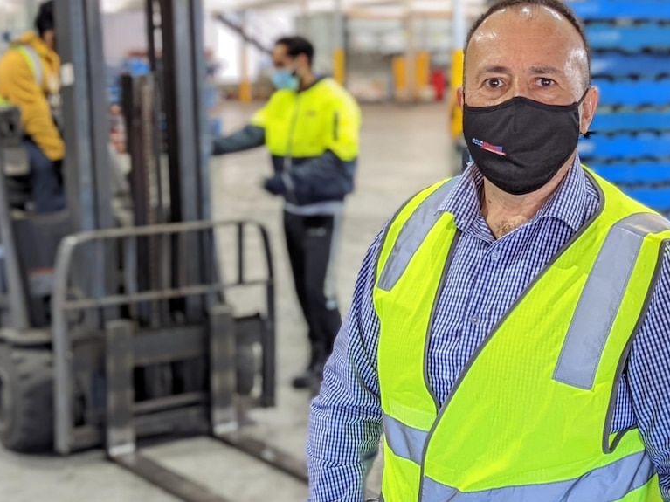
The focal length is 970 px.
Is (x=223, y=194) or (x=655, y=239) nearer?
(x=655, y=239)

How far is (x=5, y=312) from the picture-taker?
500cm

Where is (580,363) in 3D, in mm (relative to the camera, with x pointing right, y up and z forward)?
(342, -157, 1352)

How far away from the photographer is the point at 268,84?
34.6m

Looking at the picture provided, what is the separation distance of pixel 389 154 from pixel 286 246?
11647 millimetres

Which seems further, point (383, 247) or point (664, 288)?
point (383, 247)

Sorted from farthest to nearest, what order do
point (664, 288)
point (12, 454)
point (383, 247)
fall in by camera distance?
point (12, 454) > point (383, 247) > point (664, 288)

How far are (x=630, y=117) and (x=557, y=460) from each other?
4.42 metres

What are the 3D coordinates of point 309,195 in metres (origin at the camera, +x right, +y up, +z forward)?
(-0.14, 0.30, 5.19)

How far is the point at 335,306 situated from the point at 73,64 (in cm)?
197

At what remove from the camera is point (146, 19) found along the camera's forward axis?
4939 mm

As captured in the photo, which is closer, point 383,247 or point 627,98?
point 383,247

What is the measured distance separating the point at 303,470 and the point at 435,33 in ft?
111

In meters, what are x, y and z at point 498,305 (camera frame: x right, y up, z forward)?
(0.24, -0.08, 1.43)

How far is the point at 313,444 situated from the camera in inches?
67.0

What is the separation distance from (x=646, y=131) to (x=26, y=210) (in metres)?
3.51

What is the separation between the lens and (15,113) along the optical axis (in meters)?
4.71

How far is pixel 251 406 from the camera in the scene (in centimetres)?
491

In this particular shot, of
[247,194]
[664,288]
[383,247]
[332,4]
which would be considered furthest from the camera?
[332,4]

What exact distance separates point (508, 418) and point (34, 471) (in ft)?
11.6

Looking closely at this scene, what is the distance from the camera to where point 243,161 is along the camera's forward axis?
16.7 metres

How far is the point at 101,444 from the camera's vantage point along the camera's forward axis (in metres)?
4.68

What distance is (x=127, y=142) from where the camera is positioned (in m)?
4.77
